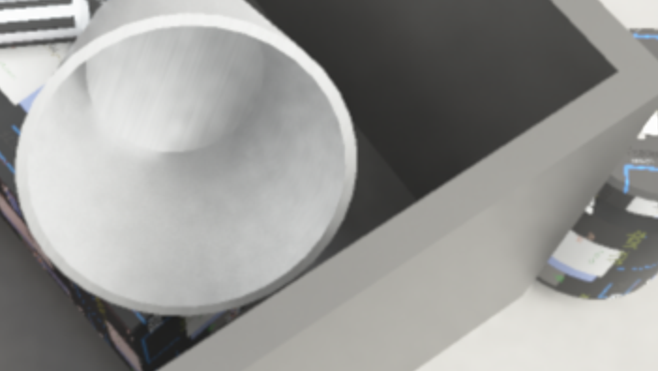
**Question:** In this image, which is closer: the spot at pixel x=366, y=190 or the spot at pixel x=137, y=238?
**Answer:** spot at pixel x=137, y=238

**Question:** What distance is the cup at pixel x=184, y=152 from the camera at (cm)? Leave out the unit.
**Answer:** 36.7

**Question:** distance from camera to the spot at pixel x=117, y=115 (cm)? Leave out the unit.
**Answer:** 35.7

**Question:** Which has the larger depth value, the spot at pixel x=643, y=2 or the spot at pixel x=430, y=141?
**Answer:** spot at pixel x=643, y=2

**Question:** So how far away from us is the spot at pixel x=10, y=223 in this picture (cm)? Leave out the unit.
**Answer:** 42.3

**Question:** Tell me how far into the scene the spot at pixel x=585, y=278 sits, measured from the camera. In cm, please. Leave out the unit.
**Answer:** 41.8

